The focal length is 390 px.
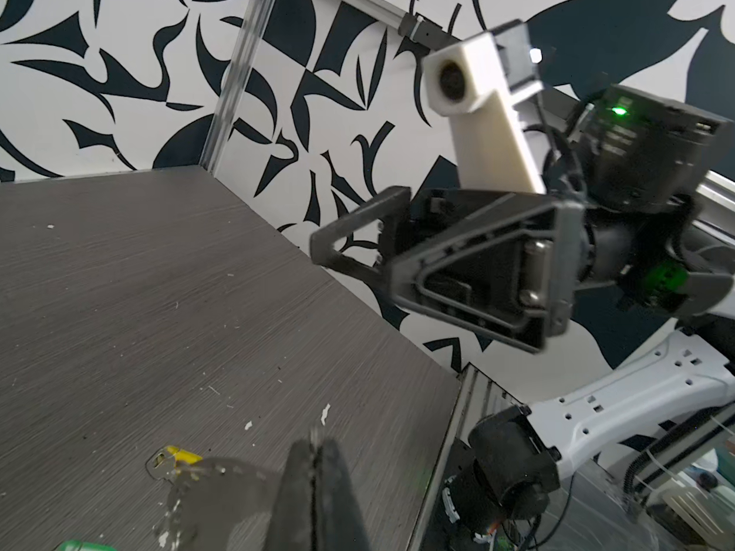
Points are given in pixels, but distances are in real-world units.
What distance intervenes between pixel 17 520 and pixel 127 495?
7.9cm

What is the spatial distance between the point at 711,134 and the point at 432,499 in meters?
0.453

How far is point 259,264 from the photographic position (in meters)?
0.703

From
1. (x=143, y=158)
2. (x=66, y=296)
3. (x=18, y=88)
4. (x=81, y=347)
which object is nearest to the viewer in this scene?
(x=81, y=347)

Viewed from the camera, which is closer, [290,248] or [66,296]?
[66,296]

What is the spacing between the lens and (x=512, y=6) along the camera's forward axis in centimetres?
63.3

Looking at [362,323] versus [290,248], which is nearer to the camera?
[362,323]

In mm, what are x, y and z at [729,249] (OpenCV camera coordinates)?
(230, -18, 289)

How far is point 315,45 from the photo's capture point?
0.760 meters

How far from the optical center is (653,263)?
282mm

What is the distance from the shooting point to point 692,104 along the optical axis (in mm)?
599

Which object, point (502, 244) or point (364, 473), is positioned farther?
point (364, 473)

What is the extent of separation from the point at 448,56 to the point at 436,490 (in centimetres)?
49.2

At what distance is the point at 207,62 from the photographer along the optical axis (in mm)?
751

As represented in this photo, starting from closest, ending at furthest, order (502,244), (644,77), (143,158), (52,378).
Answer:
(502,244) → (52,378) → (644,77) → (143,158)

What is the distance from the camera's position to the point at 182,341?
48.9 cm

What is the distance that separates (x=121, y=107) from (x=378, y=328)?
607 millimetres

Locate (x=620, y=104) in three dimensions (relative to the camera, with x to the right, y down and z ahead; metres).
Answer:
(0.139, -0.091, 0.236)

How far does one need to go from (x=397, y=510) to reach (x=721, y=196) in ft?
1.900

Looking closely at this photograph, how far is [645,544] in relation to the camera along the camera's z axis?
0.679m

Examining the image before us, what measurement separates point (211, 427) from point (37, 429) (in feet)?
0.531

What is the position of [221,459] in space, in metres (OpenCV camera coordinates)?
(-0.156, 0.179, 0.411)

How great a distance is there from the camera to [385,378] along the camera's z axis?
656 mm
